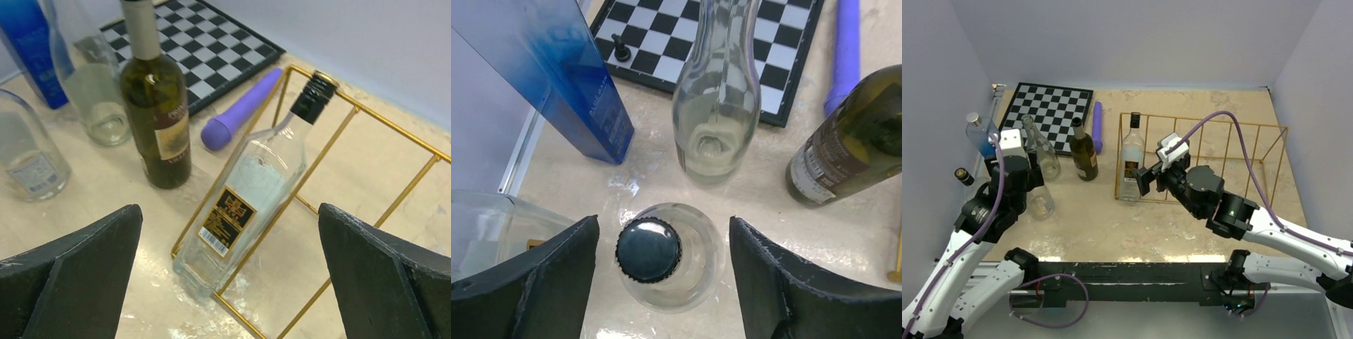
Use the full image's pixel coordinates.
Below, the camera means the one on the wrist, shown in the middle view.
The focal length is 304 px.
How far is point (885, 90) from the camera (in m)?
0.197
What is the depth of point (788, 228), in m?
0.371
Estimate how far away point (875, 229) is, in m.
0.365
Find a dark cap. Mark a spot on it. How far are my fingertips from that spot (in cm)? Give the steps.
Where the fingertips would meet: at (663, 221), depth ≈ 14.8 cm
Dark cap: at (648, 249), depth ≈ 12.6 cm
Forward = object depth - fingertip depth = 12.6 - 14.8 = -2.2 cm
Right of the fingertips ≈ -0.5 cm
Down from the fingertips ≈ 0.8 cm
Total distance = √(forward² + right² + down²) = √((-2.2)² + (-0.5)² + 0.8²) = 2.4 cm
